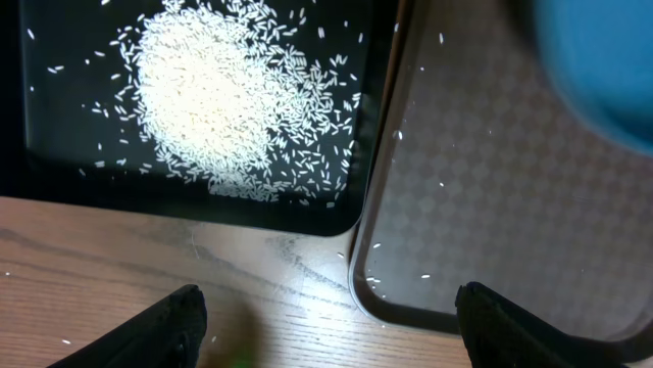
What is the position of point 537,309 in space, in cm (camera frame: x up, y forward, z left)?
(-11.1, 29.4, -18.7)

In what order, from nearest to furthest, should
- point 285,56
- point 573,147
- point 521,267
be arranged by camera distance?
1. point 285,56
2. point 573,147
3. point 521,267

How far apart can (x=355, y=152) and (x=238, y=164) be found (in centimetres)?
9.2

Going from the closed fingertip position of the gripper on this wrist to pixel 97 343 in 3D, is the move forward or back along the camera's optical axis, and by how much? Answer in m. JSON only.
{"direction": "back", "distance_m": 0.033}

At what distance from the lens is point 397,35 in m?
0.241

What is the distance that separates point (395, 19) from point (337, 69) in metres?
0.053

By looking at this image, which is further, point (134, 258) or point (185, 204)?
point (134, 258)

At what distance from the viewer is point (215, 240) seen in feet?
0.899

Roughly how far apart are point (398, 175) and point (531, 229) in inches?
4.90

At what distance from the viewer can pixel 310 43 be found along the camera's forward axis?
24.1cm

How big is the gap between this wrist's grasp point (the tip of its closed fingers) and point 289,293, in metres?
0.203

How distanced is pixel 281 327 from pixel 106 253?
160mm

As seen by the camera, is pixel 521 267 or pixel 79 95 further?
pixel 521 267

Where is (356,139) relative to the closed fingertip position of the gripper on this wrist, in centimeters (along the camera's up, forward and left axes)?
(6.9, 16.2, -2.2)

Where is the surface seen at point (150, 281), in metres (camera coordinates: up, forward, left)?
(-0.082, 0.280, 0.151)

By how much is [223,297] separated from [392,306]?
0.479 ft

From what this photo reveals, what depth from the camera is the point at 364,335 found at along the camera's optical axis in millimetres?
297

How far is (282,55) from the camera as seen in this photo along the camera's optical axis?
24.2 centimetres

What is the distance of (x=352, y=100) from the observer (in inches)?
9.86

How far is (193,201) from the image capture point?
25.7 cm

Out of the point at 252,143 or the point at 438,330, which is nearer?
the point at 252,143

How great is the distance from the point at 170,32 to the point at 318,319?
0.257 m

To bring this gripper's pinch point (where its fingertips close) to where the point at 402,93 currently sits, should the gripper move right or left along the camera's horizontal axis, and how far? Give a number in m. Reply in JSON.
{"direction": "right", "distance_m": 0.057}

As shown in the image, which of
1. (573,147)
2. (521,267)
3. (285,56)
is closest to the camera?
(285,56)

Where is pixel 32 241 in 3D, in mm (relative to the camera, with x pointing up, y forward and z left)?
(-47, 269, 243)

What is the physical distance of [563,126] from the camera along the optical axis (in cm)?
25.9

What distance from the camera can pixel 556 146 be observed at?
263 millimetres
